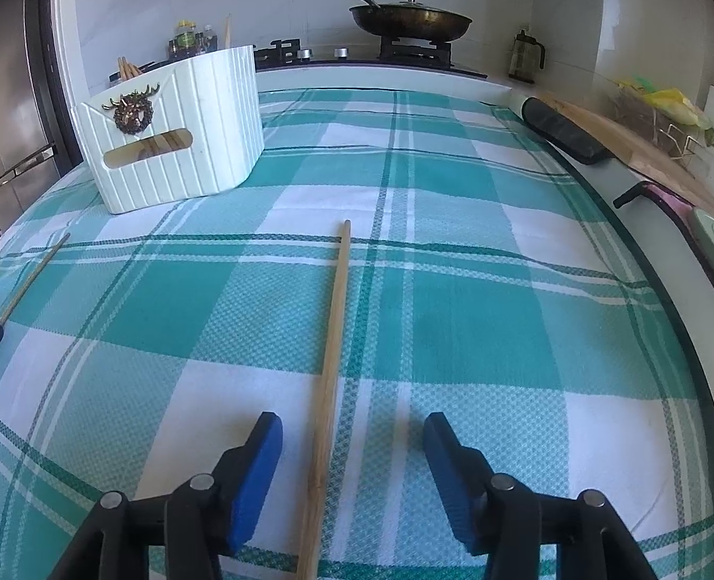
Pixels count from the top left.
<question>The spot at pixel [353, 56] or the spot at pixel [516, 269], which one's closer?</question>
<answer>The spot at pixel [516, 269].</answer>
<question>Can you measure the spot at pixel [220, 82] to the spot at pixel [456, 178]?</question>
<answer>Approximately 0.214 m.</answer>
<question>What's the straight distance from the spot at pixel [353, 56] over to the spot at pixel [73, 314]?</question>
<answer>Approximately 0.831 m.</answer>
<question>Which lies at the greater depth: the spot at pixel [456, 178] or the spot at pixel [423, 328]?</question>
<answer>The spot at pixel [456, 178].</answer>
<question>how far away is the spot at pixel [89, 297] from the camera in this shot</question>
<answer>Approximately 0.171 m.</answer>
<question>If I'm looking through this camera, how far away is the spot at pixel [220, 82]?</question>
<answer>Approximately 0.197 m.</answer>
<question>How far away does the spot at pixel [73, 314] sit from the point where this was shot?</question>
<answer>Approximately 0.160 m.</answer>
